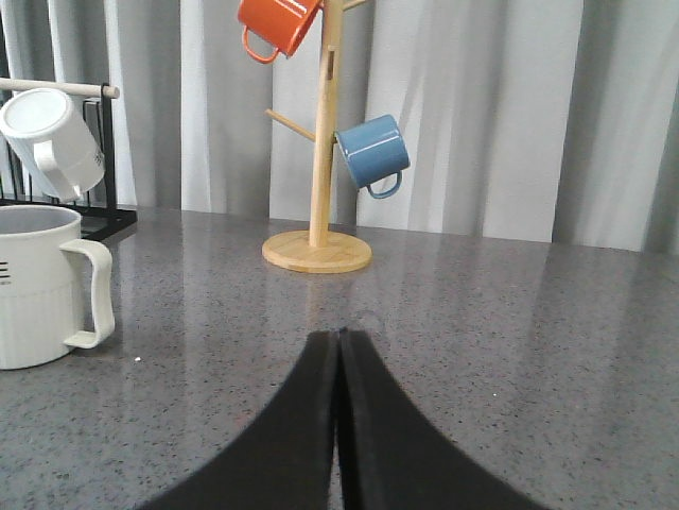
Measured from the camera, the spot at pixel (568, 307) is 53.3cm away.
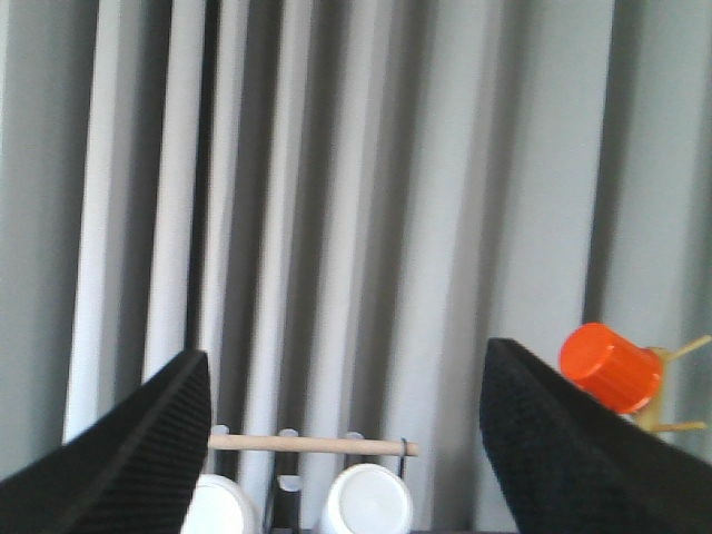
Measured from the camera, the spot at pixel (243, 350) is 70.3cm away.
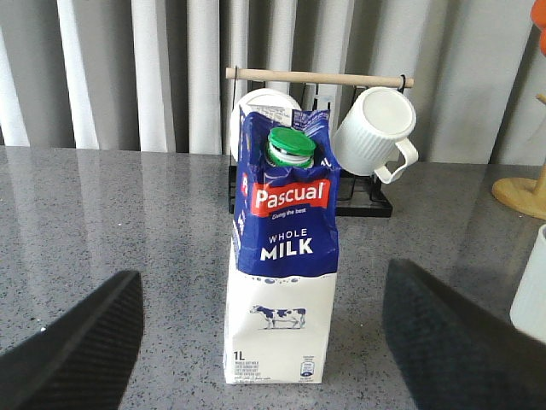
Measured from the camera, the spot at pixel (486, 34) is 68.9cm away.
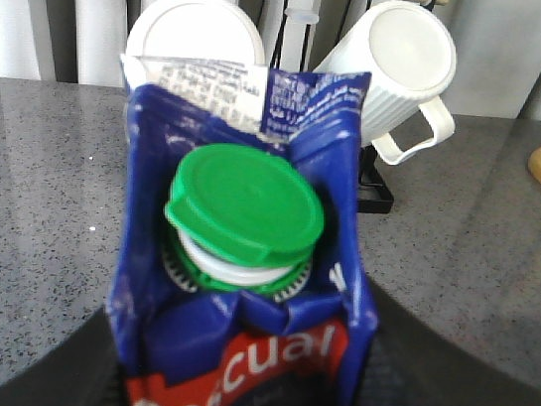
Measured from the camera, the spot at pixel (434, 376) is 7.2cm away.
